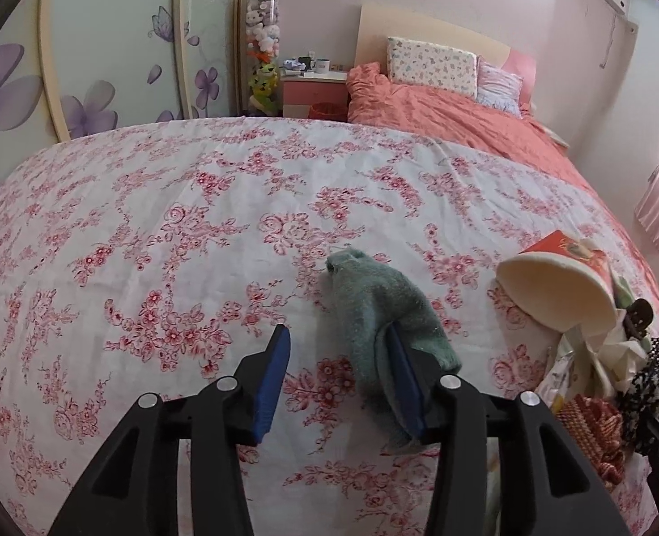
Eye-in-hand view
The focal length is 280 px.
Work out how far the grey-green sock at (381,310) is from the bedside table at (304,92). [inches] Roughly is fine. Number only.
72
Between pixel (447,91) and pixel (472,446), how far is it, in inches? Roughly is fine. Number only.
79
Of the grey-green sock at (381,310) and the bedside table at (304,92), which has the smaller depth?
grey-green sock
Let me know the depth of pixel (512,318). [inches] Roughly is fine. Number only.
6
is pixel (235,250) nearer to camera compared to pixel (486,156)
yes
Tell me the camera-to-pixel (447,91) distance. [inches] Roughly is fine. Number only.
57
